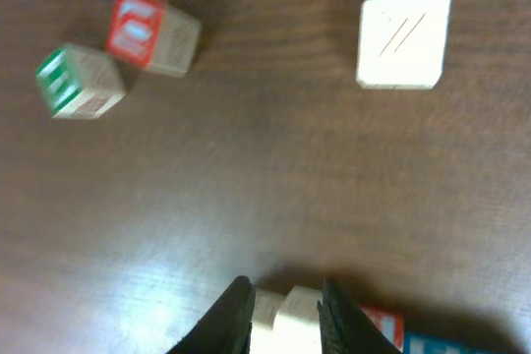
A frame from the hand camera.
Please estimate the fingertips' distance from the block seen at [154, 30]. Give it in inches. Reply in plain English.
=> The Euclidean distance from the gripper fingertips to the block seen at [154, 30] is 5.5 in.
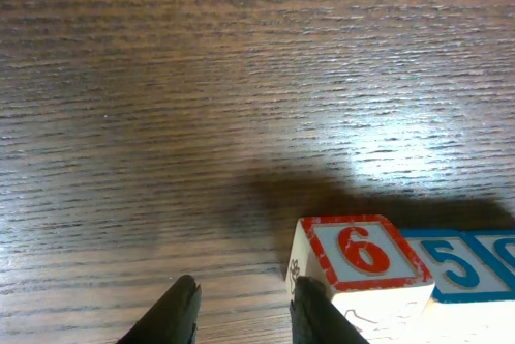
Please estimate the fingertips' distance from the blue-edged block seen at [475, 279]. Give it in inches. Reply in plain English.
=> The Euclidean distance from the gripper fingertips to the blue-edged block seen at [475, 279] is 2.7 in.
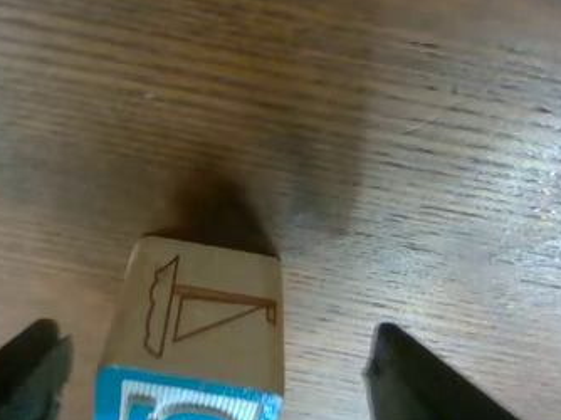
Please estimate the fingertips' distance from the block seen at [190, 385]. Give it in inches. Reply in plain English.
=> The Euclidean distance from the gripper fingertips to the block seen at [190, 385] is 0.4 in.
